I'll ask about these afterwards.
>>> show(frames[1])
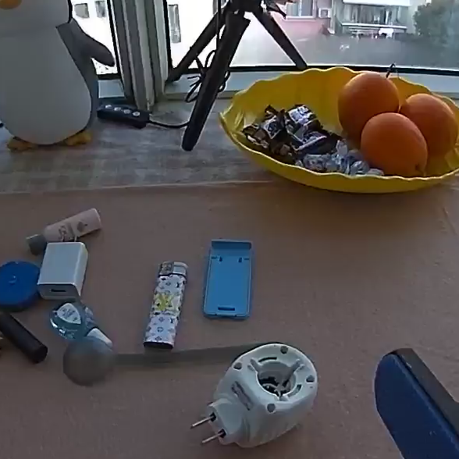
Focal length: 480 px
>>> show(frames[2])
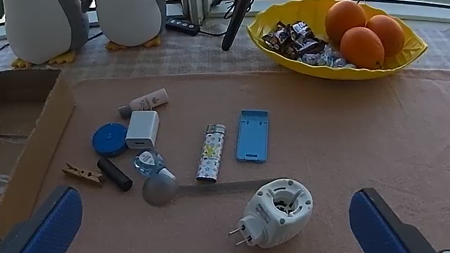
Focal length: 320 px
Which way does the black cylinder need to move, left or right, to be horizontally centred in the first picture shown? right
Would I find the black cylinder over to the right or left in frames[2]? left
